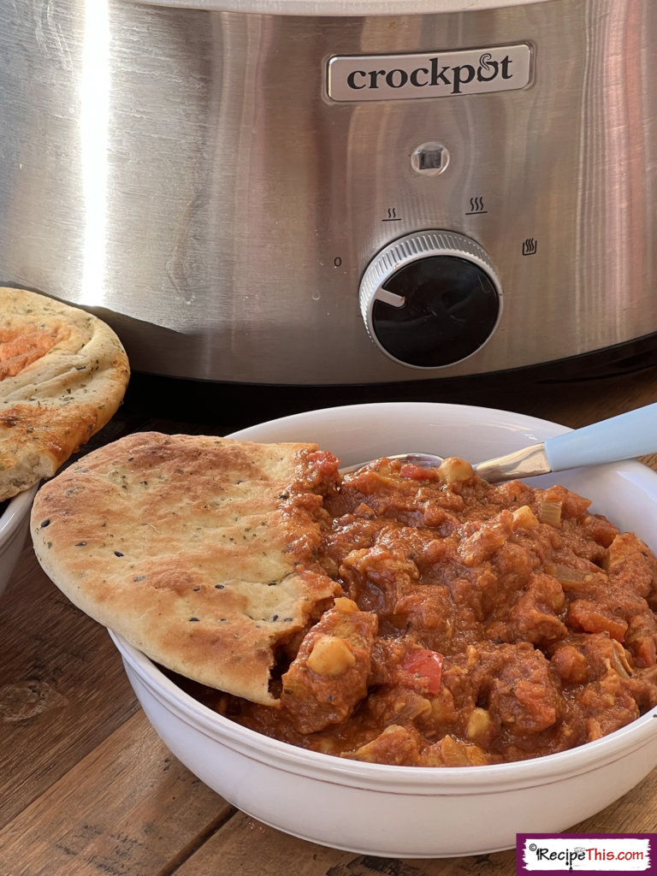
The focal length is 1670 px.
Distance from camera to the crockpot logo plate: does it exceed 39 centimeters? (Y/N) Answer: Y
The black control dial closer than the naan bread at pixel (192, 550)? (Y/N) Answer: N
Camera-to-spot at pixel (409, 216) range? Answer: About 66.9 centimeters.
If I'm looking through this camera, how far away is the spot at pixel (476, 630)? Answer: Roughly 58.3 centimeters.
Find the depth of the spot at pixel (256, 257). Answer: Estimated at 68.0 centimeters.
